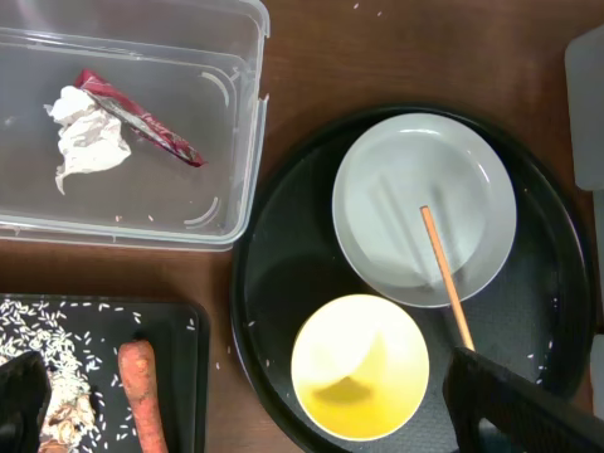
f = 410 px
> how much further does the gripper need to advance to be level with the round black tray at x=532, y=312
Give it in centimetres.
Approximately 26.2 centimetres.
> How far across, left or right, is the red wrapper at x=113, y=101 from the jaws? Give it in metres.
0.117 metres left.
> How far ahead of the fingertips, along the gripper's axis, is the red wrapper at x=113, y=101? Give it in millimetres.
Approximately 291 millimetres.
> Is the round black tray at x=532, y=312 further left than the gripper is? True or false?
False.
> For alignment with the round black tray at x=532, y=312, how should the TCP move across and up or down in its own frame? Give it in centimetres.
28.9 centimetres right / 18.8 centimetres down.
